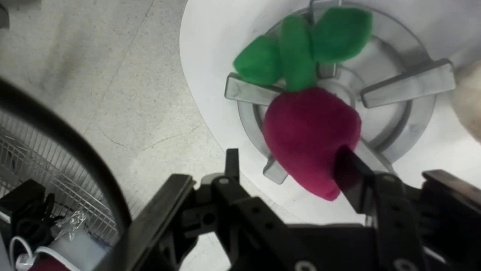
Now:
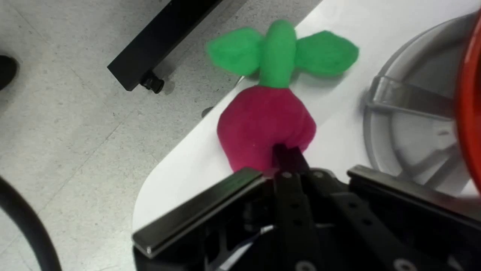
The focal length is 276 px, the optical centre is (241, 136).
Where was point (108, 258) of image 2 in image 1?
[170, 129]
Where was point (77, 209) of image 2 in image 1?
[136, 88]
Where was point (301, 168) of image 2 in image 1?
on the gripper
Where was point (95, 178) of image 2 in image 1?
[144, 57]
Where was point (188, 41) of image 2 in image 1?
out of view
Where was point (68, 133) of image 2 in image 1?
[109, 12]
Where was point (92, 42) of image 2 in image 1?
out of view
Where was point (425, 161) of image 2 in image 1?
out of view
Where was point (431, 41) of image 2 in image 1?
out of view
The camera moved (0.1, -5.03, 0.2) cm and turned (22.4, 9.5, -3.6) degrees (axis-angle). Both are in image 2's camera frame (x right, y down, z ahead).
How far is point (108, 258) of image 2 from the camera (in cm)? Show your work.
Match in image 1: (170, 129)
Lens distortion: small
Without the rotation = (170, 129) rotated by (-22.4, -9.5, 3.6) degrees = (108, 238)
Parallax in y = 238 - 258 = -20 px
Pixels from centre = 238 - 136 = 102 px
Depth = (focal length · move down - pixels from centre · move ahead) / parallax = (276 · (-5.03) - 102 · 0.2) / (-20) = (-1388.28 - 20.4) / (-20) = -1408.68 / (-20) = 70.4 cm
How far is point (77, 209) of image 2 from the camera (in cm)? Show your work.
Match in image 1: (136, 88)
Lens distortion: small
Without the rotation = (136, 88) rotated by (-22.4, -9.5, 3.6) degrees = (79, 189)
Parallax in y = 189 - 209 = -20 px
Pixels from centre = 189 - 136 = 53 px
Depth = (focal length · move down - pixels from centre · move ahead) / parallax = (276 · (-5.03) - 53 · 0.2) / (-20) = (-1388.28 - 10.6) / (-20) = -1398.88 / (-20) = 69.9 cm
